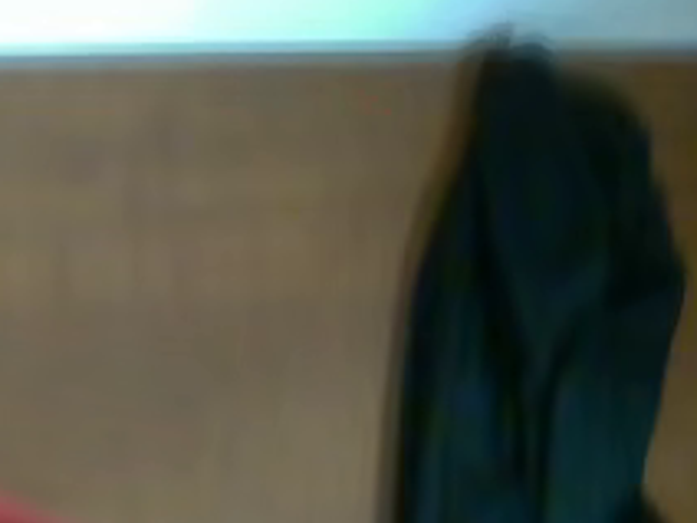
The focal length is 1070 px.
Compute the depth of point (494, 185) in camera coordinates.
24 inches

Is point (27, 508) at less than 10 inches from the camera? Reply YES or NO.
NO

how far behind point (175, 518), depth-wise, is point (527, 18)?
6 inches

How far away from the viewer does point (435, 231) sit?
24 inches

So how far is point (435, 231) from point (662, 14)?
8 inches

